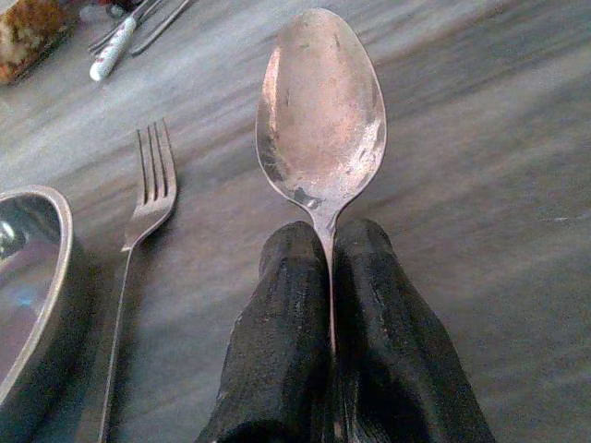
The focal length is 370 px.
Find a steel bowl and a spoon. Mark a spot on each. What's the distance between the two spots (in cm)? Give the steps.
Steel bowl: pixel (31, 230), depth ≈ 15.8 cm
Spoon: pixel (320, 117), depth ≈ 11.2 cm
Difference across the image ≈ 12.5 cm
Depth difference = 15.8 − 11.2 = 4.6 cm
Total distance = √(difference across the image² + depth difference²) = √(12.5² + 4.6²) = 13.3 cm
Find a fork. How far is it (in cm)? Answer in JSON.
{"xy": [157, 188], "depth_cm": 16.3}
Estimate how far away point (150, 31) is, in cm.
29.9
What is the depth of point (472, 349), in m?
0.081
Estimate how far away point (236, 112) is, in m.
0.176
